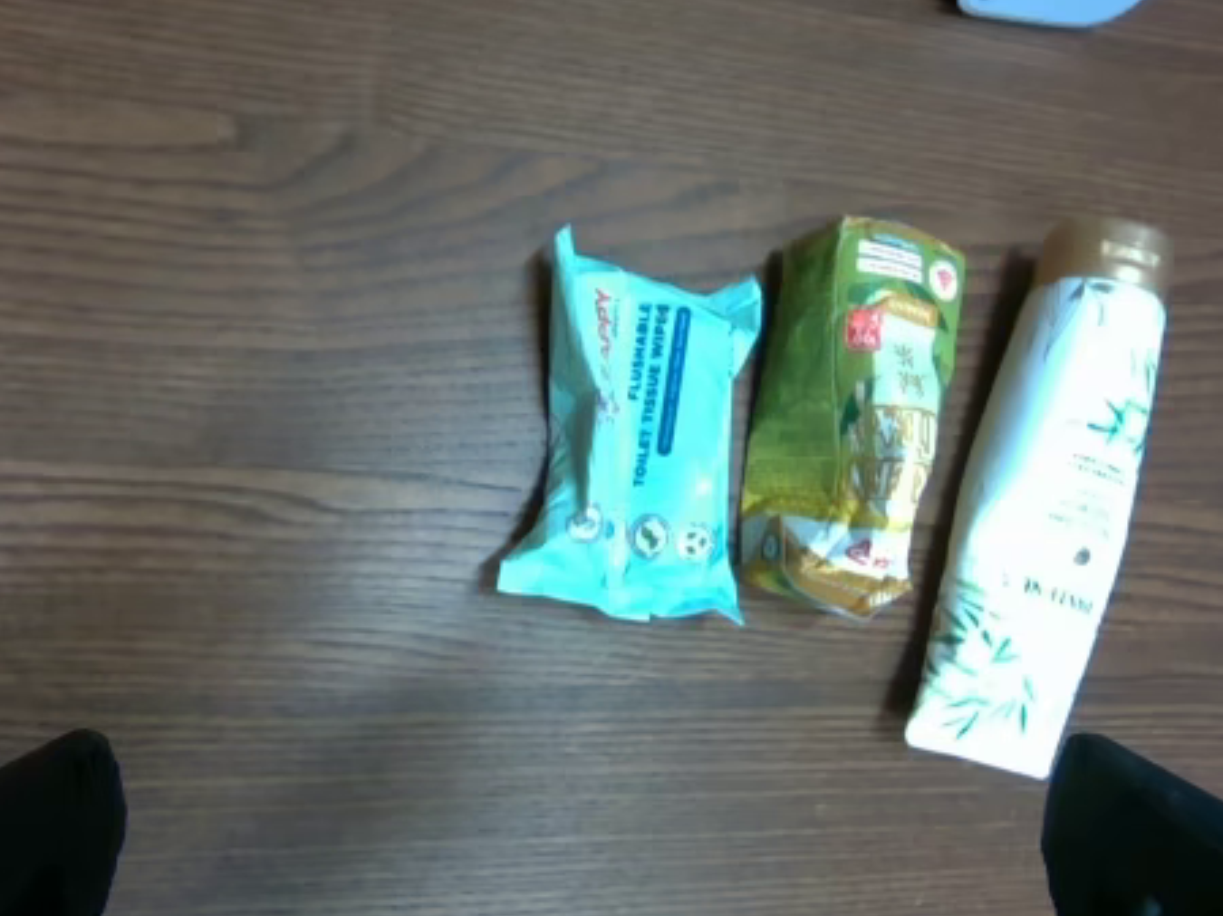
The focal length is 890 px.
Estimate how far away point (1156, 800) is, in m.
0.08
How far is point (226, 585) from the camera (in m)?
0.28
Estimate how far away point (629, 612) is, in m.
0.29
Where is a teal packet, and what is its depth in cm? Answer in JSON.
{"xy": [623, 550], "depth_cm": 28.3}
